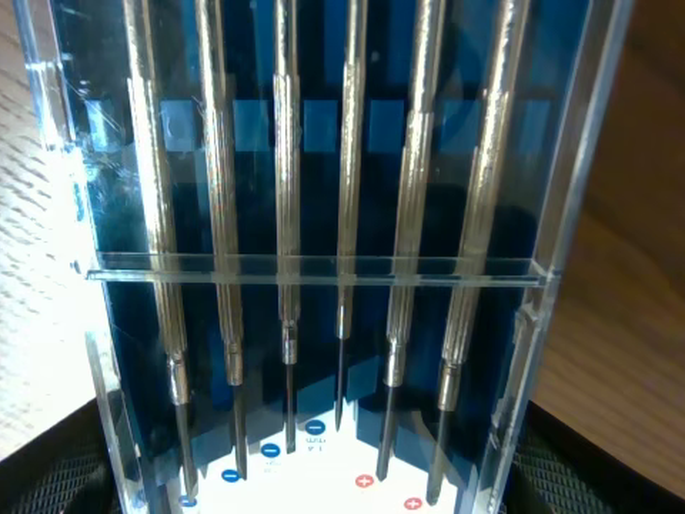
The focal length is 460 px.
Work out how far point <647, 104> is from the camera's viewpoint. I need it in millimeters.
107 mm.

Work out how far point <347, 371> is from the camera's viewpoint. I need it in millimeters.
90 mm.

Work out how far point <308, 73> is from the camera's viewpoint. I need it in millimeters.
70 mm.

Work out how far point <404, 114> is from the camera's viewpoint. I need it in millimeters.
74 mm.

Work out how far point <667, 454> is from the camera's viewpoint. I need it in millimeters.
147 mm.

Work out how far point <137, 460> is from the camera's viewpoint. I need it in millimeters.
90 mm.

